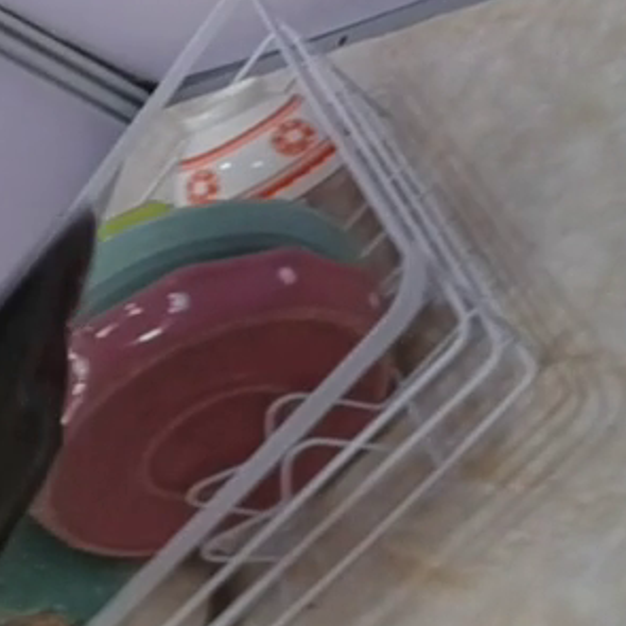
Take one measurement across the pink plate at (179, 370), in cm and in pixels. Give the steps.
Real size ≈ 16.6 cm
Edges: (40, 521), (299, 251)
Apparent size = √((299 − 40)² + (521 − 251)²) = 374 px
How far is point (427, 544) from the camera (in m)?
0.48
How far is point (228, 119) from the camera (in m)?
0.58
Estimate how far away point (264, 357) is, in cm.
44.7
